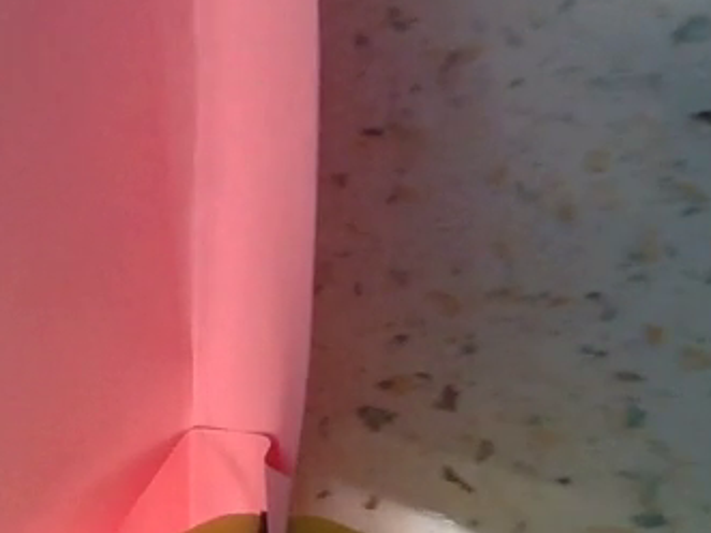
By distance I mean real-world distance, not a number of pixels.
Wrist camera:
Distance (pixel x=269, y=321, pixel x=413, y=239)	2.3 cm.
pixel x=220, y=108 observed depth	10.6 cm.
farther from camera (pixel x=24, y=166 vs pixel x=542, y=119)	Pixel x=24, y=166.
pixel x=608, y=387 distance from viewpoint	9.2 cm.
depth of pixel x=473, y=160	9.1 cm.
pixel x=269, y=321 depth value	10.7 cm.
pixel x=413, y=239 depth	9.6 cm.
Distance (pixel x=24, y=166, pixel x=473, y=160)	6.0 cm.
